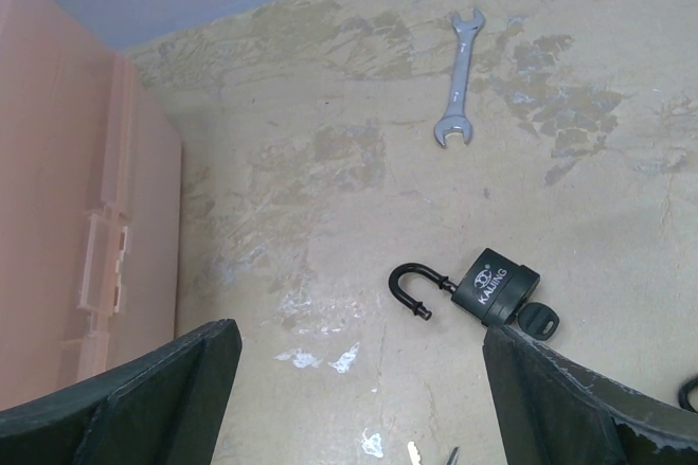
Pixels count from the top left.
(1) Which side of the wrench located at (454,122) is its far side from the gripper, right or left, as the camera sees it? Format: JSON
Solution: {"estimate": "right"}
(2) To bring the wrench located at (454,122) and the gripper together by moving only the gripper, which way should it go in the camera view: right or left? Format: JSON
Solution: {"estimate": "right"}
